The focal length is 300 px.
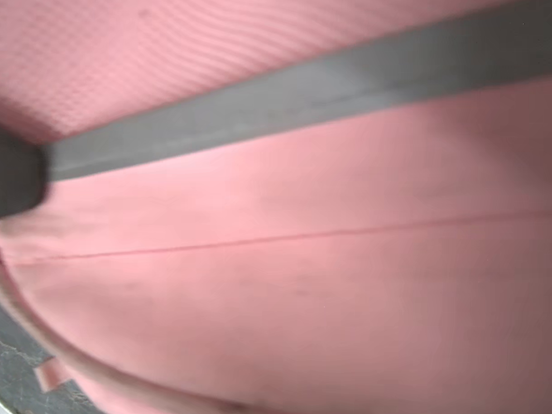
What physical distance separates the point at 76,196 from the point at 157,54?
3.3cm

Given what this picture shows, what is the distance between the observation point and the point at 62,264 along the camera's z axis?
0.067 m

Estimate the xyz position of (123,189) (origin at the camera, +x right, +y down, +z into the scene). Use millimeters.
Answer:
(-32, -3, 59)

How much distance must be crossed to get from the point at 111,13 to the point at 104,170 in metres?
0.027

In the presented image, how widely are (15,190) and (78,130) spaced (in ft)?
0.060

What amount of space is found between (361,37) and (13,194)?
0.072 meters

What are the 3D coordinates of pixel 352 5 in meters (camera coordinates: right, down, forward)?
(0.011, -0.029, 0.051)

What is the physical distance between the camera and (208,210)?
0.060 m

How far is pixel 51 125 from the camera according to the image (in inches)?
2.25

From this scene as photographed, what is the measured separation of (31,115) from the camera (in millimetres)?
56

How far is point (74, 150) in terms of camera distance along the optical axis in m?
0.058

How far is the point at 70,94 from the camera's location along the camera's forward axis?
5.6 cm

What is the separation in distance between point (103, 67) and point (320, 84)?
4.0 centimetres

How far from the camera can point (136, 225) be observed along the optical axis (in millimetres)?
62

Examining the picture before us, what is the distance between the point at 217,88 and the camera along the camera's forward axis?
0.175ft

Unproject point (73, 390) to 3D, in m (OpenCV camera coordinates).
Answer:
(-0.150, 0.128, 0.197)

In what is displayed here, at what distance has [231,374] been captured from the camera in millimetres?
74
